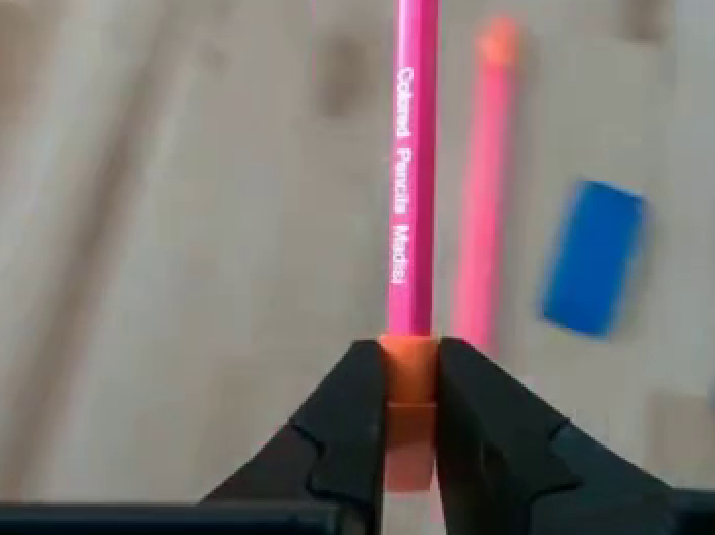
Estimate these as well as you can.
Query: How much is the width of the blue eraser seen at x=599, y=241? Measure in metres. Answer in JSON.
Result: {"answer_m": 0.023}
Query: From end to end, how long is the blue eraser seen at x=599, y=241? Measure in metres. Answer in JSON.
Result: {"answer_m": 0.051}
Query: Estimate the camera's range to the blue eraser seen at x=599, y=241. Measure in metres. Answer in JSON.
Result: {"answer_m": 0.220}
